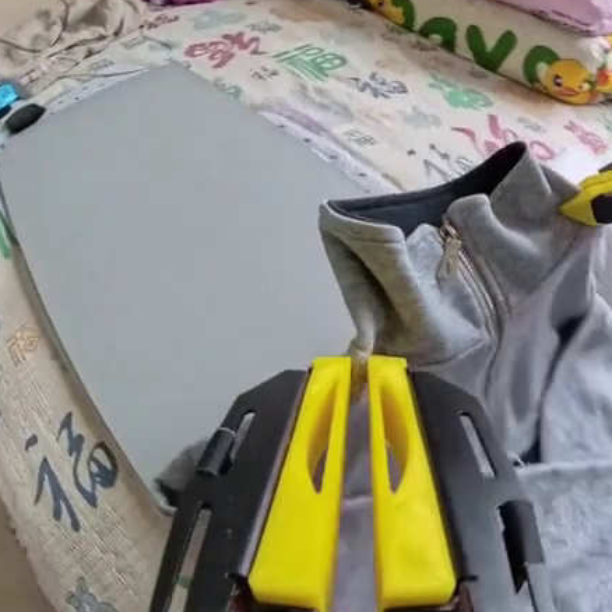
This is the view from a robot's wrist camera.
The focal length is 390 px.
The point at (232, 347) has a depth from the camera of 14.7 in.
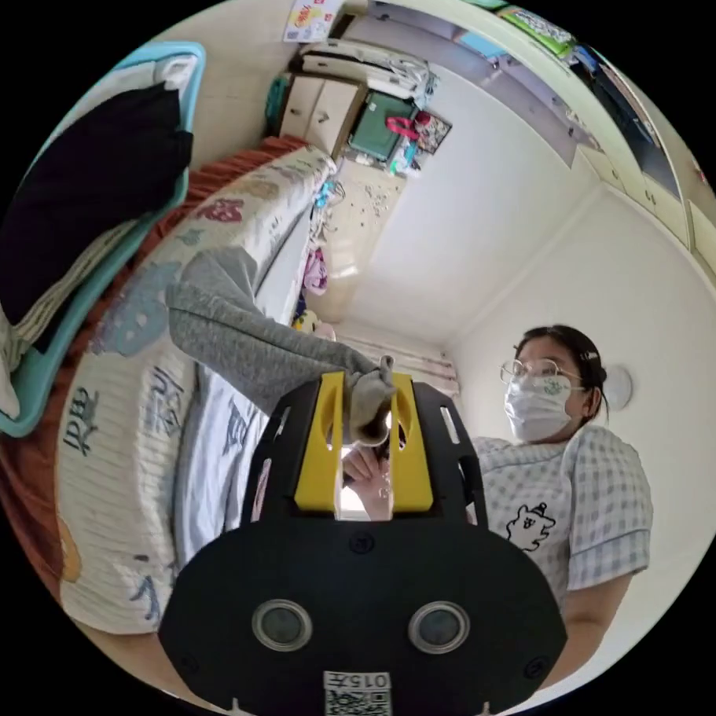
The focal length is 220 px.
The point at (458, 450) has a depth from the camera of 2.8 in.
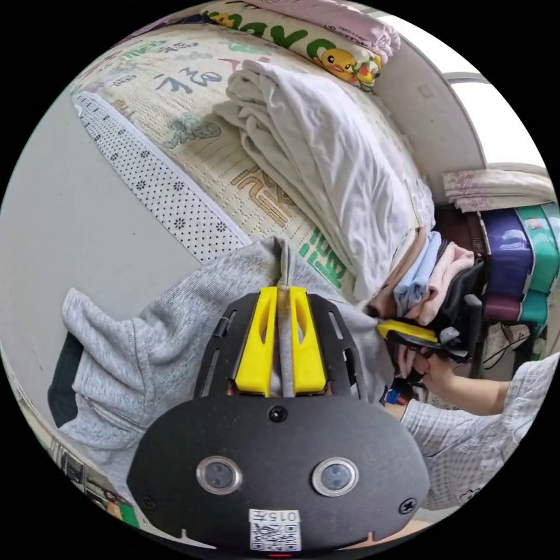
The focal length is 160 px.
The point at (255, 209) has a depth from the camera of 6.0 in.
